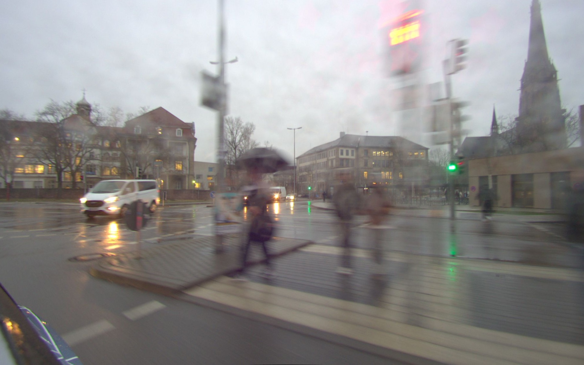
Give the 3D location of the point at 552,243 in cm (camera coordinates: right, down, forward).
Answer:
(302, 69, 346)

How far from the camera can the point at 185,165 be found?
78.0 metres

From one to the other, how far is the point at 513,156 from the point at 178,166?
2332 inches

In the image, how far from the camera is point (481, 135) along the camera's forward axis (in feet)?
95.8

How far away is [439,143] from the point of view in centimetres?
598

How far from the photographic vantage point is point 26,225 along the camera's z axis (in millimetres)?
13331

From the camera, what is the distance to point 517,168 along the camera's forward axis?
26.1m

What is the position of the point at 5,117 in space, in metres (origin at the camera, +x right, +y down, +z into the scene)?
(-50.58, -11.17, 54.43)

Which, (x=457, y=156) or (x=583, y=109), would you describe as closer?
(x=457, y=156)

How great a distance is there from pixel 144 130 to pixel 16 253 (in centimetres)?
6082

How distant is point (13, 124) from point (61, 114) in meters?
7.70

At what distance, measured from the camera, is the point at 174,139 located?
76.6m

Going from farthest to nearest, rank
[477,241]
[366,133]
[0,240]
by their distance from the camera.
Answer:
[477,241]
[0,240]
[366,133]

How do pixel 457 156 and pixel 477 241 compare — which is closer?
pixel 457 156

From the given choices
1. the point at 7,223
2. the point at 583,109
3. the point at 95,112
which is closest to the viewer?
the point at 7,223

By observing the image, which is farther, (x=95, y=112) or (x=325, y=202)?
(x=95, y=112)

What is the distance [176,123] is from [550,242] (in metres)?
84.2

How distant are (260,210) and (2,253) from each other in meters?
6.99

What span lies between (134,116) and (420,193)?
7192 cm

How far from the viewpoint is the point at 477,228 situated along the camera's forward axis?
96.7 feet

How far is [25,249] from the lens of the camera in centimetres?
778

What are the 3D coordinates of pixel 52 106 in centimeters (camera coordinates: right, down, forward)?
(-4259, -1312, 5491)

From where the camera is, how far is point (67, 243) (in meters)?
8.69
